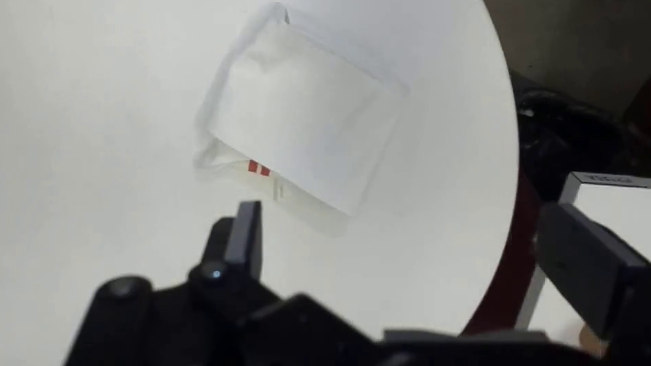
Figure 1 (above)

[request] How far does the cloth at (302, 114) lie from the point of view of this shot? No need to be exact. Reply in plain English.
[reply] The cloth at (302, 114) sits about 51 centimetres away.
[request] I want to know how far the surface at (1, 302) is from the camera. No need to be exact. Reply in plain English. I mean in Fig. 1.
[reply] It's about 65 centimetres away.
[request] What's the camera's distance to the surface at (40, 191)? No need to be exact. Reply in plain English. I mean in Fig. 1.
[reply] I'd say 57 centimetres.
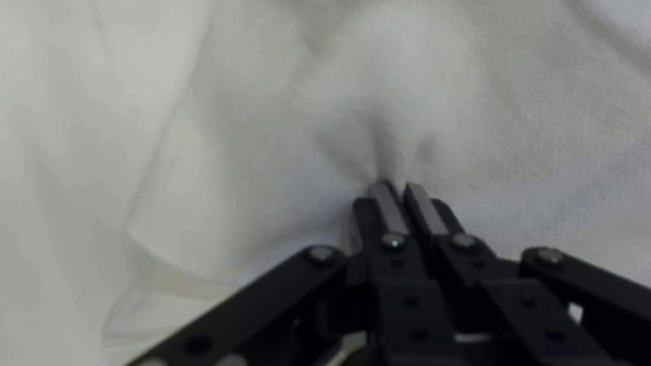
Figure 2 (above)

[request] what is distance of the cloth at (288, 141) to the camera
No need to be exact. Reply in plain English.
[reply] Roughly 16 centimetres from the viewpoint.
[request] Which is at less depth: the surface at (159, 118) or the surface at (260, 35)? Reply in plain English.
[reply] The surface at (260, 35), it seems.
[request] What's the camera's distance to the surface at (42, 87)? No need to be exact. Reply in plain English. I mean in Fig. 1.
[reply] It's roughly 51 centimetres from the lens.
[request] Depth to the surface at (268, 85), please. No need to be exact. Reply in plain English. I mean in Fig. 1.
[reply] 50 centimetres.
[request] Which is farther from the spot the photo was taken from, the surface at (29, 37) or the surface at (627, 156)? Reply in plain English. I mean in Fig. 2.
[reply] The more distant is the surface at (29, 37).
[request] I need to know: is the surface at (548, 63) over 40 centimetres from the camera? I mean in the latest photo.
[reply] no
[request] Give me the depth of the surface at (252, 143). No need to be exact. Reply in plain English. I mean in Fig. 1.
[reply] The camera is 52 centimetres from the surface at (252, 143).
